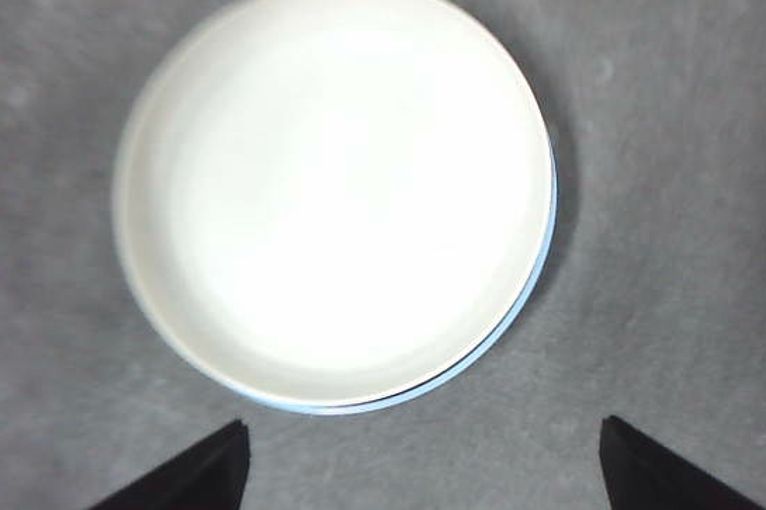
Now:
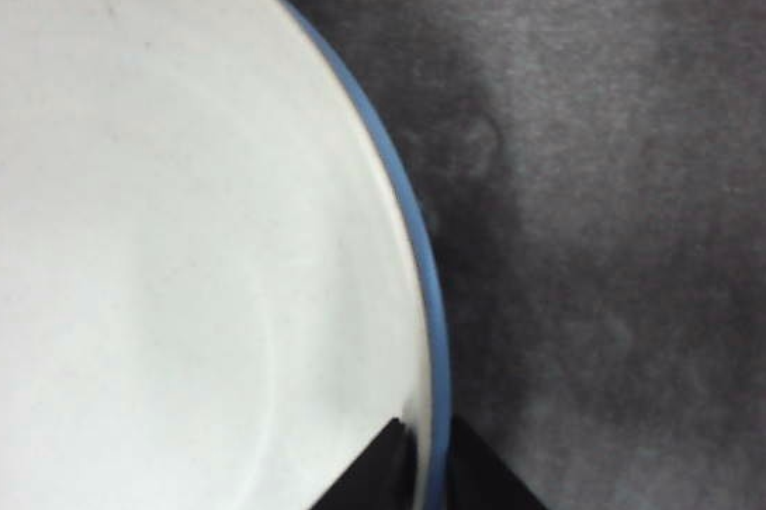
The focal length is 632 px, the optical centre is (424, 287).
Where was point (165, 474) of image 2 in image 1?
[378, 265]
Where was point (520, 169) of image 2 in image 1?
[579, 147]
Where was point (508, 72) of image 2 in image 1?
[579, 106]
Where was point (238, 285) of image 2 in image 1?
[434, 180]
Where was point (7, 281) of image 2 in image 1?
[305, 163]
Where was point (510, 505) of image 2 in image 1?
on the gripper
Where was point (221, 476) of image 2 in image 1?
[410, 268]
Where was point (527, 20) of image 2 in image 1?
[591, 87]
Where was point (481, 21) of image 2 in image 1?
[570, 83]
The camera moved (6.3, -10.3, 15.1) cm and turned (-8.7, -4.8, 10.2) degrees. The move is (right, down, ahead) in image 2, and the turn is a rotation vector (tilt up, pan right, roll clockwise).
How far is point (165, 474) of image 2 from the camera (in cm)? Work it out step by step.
Match in image 1: (378, 265)
Lens distortion: small
Without the rotation = (378, 265) rotated by (8.7, 4.8, -10.2) degrees = (419, 172)
Parallax in y = 172 - 474 = -302 px
Pixels from centre = 172 - 287 = -115 px
Depth = (focal length × move down - pixels from centre × move ahead) / parallax = (632 × (-10.3) - (-115) × 15.1) / (-302) = (-6509.6 - (-1736.5)) / (-302) = -4773.1 / (-302) = 15.8 cm
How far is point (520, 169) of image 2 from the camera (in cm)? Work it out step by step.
Match in image 1: (579, 147)
Lens distortion: small
Without the rotation = (579, 147) rotated by (8.7, 4.8, -10.2) degrees = (607, 5)
Parallax in y = 5 - 169 = -164 px
Pixels from centre = 5 - 287 = -282 px
Depth = (focal length × move down - pixels from centre × move ahead) / parallax = (632 × (-10.3) - (-282) × 15.1) / (-164) = (-6509.6 - (-4258.2)) / (-164) = -2251.4 / (-164) = 13.7 cm
